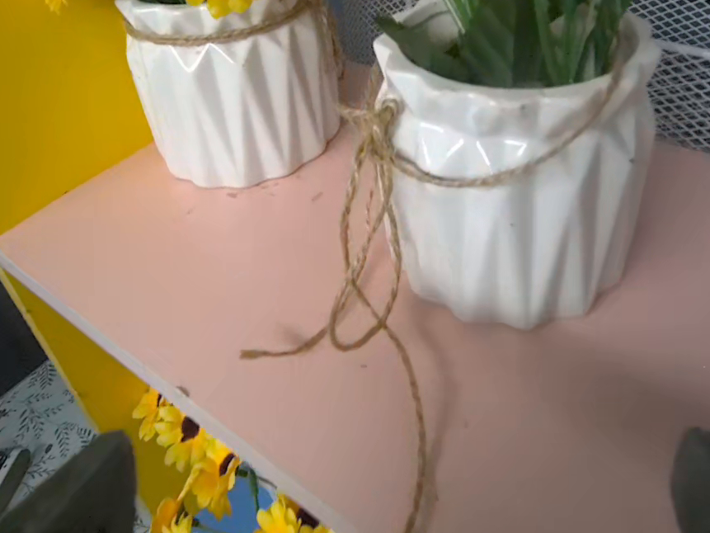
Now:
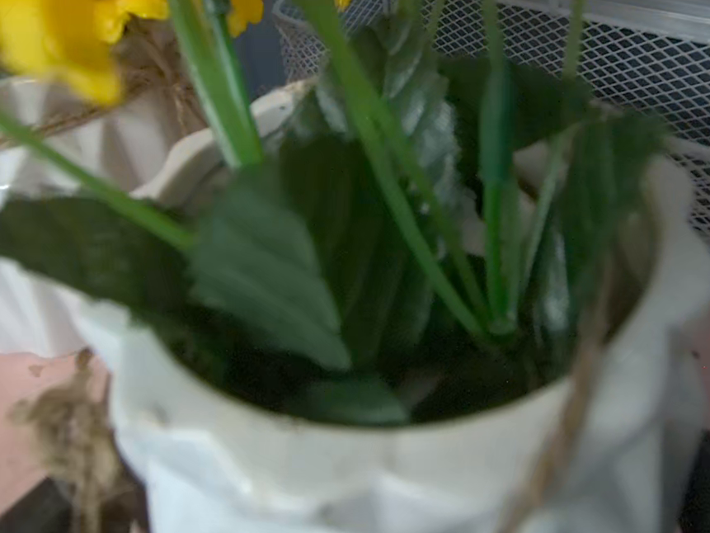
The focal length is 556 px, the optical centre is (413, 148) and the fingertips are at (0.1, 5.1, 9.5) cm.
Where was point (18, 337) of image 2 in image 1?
[223, 172]
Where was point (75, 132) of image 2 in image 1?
[276, 31]
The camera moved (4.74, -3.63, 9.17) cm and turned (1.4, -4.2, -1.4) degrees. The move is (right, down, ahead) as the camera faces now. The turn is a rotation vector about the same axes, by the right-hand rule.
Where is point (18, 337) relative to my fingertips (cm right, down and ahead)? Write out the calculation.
In image 1: (223, 172)
Lens distortion: small
Without the rotation = (223, 172) rotated by (-1.4, 4.2, 1.4) degrees = (267, 181)
Shift in x = 267 - 18 = 249 px
Pixels from centre = 267 - 413 = -146 px
Depth = (focal length * move right - pixels from centre * move ahead) / shift = (556 * 4.74 - (-146) * 9.17) / 249 = (2635.44 - (-1338.82)) / 249 = 3974.26 / 249 = 16.0 cm
Right of the camera ≈ -11.4 cm
Down from the camera ≈ 5.1 cm
From the fingertips = (right, down, depth) - fingertips = (-11.4, 5.1, 16.0) - (0.1, 5.1, 9.5) = (-11.5, 0.0, 6.5) cm
Between the fingers? no
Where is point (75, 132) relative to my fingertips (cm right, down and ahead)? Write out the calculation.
In image 1: (276, 31)
Lens distortion: small
Without the rotation = (276, 31) rotated by (-1.4, 4.2, 1.4) degrees = (322, 44)
Shift in x = 322 - 75 = 247 px
Pixels from centre = 322 - 413 = -91 px
Depth = (focal length * move right - pixels from centre * move ahead) / shift = (556 * 4.74 - (-91) * 9.17) / 247 = (2635.44 - (-834.47)) / 247 = 3469.91 / 247 = 14.0 cm
Right of the camera = (x - centre x) * depth / focal length = (75 - 413) * 14.0 / 556 = -8.5 cm
Down from the camera = (y - centre y) * depth / focal length = (132 - 148) * 14.0 / 556 = -0.4 cm
From the fingertips = (right, down, depth) - fingertips = (-8.5, -0.4, 14.0) - (0.1, 5.1, 9.5) = (-8.6, -5.5, 4.5) cm
Between the fingers? no
